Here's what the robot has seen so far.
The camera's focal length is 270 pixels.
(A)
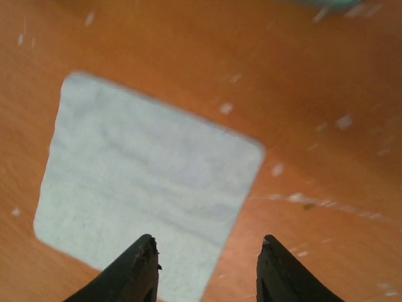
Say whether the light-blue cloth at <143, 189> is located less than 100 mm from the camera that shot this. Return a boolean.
false
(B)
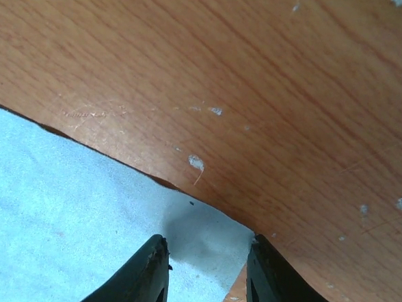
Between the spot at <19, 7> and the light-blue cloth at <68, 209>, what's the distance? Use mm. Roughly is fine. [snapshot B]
about 69 mm
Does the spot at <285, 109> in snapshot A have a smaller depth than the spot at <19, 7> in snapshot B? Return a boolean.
false
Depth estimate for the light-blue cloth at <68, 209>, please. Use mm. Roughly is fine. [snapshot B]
about 101 mm
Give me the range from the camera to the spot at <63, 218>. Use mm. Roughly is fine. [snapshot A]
about 198 mm
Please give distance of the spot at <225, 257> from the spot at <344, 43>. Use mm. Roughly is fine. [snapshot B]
about 80 mm
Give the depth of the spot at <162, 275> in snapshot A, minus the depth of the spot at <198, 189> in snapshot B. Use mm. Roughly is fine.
99 mm
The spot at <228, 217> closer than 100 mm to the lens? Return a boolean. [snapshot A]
false
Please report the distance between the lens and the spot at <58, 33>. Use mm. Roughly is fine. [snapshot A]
about 172 mm
